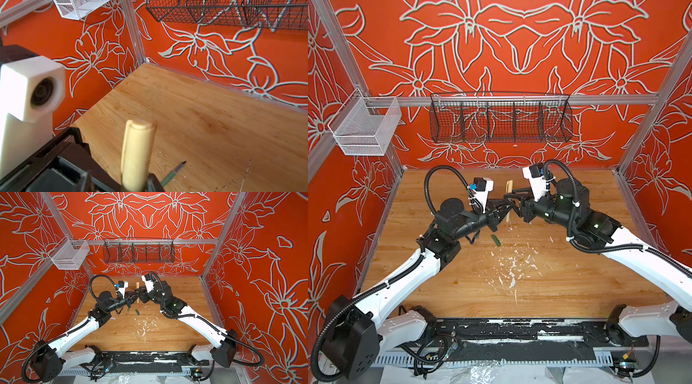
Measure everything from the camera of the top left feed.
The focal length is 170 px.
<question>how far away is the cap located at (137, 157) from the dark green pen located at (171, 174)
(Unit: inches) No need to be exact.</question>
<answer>~16 in</answer>
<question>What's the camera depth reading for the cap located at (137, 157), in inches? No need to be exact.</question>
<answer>~3 in</answer>
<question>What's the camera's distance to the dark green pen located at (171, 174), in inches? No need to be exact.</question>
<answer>~18 in</answer>
